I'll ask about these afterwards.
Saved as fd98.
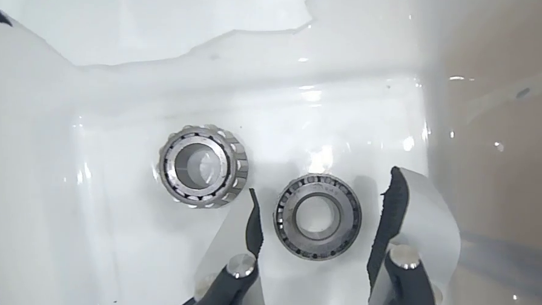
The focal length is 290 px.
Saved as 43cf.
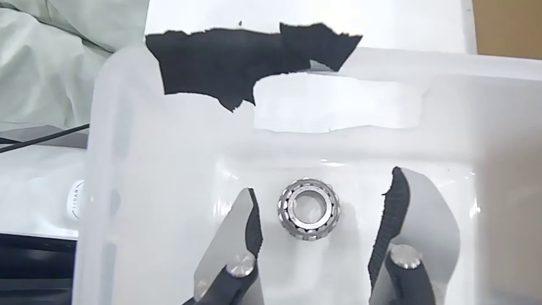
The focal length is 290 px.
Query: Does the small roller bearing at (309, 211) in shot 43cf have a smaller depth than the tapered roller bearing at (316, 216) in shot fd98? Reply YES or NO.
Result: NO
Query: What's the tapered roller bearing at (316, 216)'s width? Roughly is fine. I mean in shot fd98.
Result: 4cm
